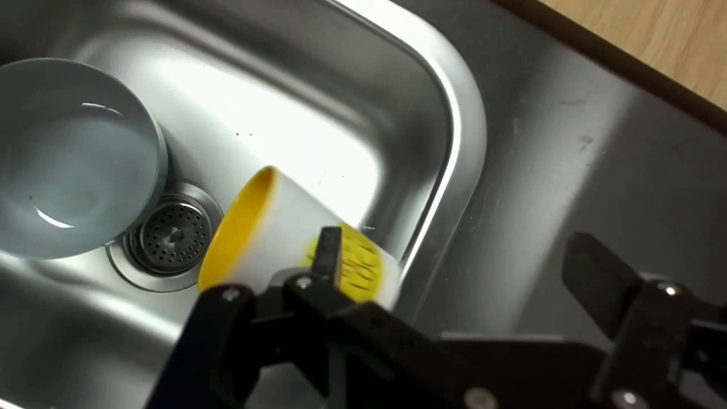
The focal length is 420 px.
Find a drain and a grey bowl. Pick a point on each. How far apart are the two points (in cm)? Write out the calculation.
Drain: at (174, 236), depth ≈ 43.1 cm
Grey bowl: at (74, 159), depth ≈ 42.0 cm
Gap in the image plane ≈ 12.3 cm
Depth gap = 43.1 − 42.0 = 1.1 cm
Total distance = √(gap in the image plane² + depth gap²) = √(12.3² + 1.1²) = 12.3 cm
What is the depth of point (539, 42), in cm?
34.1
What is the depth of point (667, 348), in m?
0.084
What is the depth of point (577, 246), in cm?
14.9
